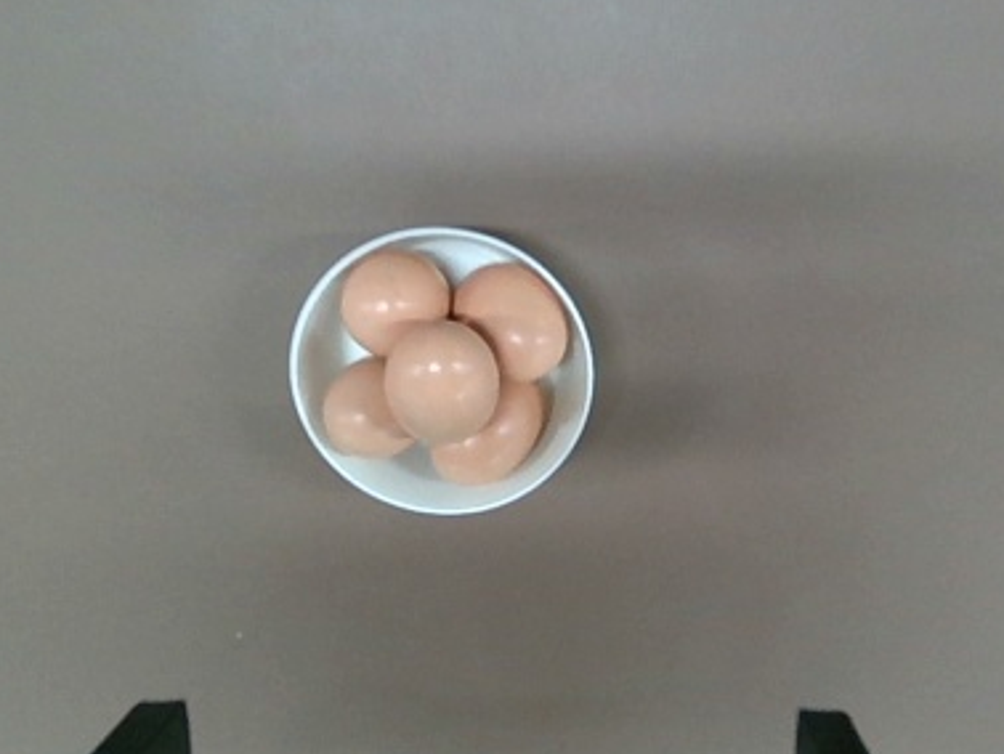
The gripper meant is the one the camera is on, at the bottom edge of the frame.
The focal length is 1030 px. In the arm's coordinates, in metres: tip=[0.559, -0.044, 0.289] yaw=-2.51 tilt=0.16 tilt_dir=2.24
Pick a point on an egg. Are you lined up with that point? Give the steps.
Egg: pixel (505, 301)
Going straight down, the gripper lands at: (531, 339)
Offset right in the picture: about -0.009 m
Offset up in the picture: about 0.014 m
Picture right, in the arm's axes = (cos(yaw), sin(yaw)) = (cos(-2.51), sin(-2.51)) = (-0.807, -0.590)
Picture up, in the arm's axes = (-sin(yaw), cos(yaw)) = (0.590, -0.807)
Move = offset right * picture right + offset up * picture up = -0.009 * (-0.807, -0.590) + 0.014 * (0.590, -0.807) = (0.016, -0.006) m
Target = tip + move = (0.559, -0.044) + (0.016, -0.006) = (0.575, -0.050) m
Distance to move = sqrt(0.016^2 + (-0.006)^2) = 0.017 m
Lined up (within 0.02 m)? 0.017 < 0.02, so yes
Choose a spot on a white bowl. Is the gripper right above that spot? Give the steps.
White bowl: pixel (407, 484)
Going straight down, the gripper lands at: (531, 339)
Offset right in the picture: about -0.053 m
Offset up in the picture: about -0.065 m
Picture right, in the arm's axes = (cos(yaw), sin(yaw)) = (cos(-2.51), sin(-2.51)) = (-0.807, -0.590)
Picture up, in the arm's axes = (-sin(yaw), cos(yaw)) = (0.590, -0.807)
Move = offset right * picture right + offset up * picture up = -0.053 * (-0.807, -0.590) + (-0.065) * (0.590, -0.807) = (0.004, 0.084) m
Target = tip + move = (0.559, -0.044) + (0.004, 0.084) = (0.563, 0.040) m
Distance to move = sqrt(0.004^2 + 0.084^2) = 0.084 m
Lined up (within 0.02 m)? 0.084 >= 0.02, so no
